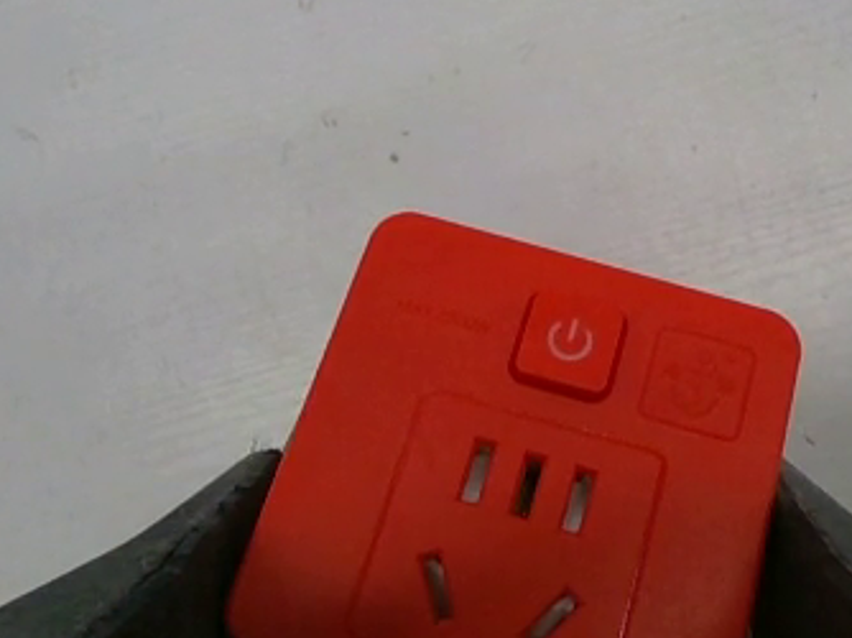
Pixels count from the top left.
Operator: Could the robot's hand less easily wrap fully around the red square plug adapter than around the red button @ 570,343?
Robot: Yes
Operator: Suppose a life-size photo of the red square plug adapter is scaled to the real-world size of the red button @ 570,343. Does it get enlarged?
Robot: No
